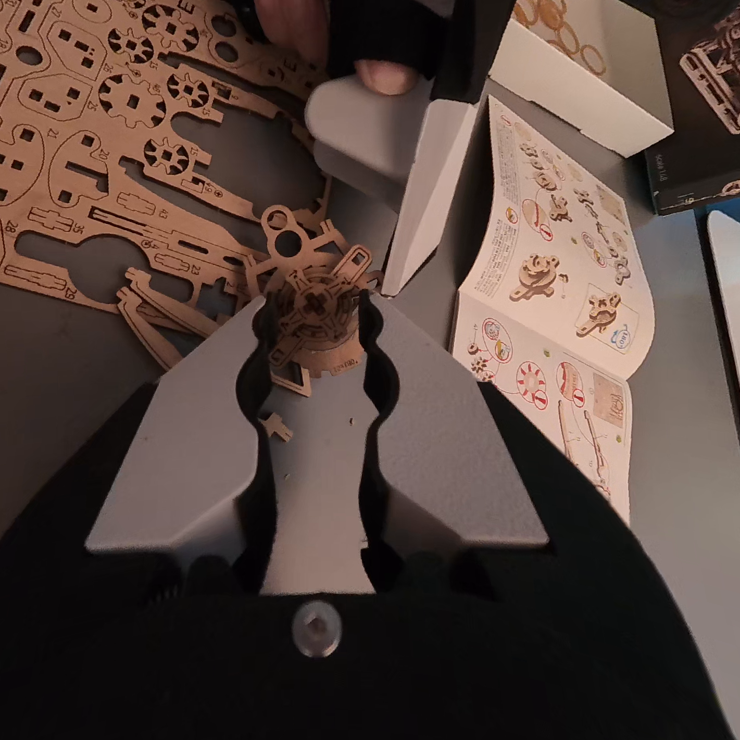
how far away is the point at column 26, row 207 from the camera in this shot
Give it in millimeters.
122 millimeters.
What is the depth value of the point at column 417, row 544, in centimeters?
7 centimeters.
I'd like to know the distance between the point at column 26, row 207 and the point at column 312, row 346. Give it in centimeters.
11 centimeters.
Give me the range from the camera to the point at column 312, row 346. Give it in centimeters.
16 centimeters.
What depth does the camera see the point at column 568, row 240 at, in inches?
10 inches.
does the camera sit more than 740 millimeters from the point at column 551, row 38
Nope.
